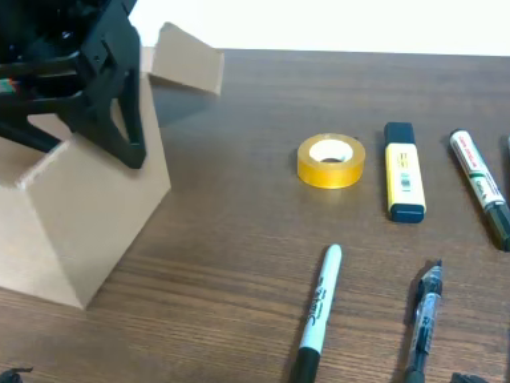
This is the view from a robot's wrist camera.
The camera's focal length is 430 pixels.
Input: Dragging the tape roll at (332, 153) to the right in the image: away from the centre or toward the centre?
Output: Away from the centre
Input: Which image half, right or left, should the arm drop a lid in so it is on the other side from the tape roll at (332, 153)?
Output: Left
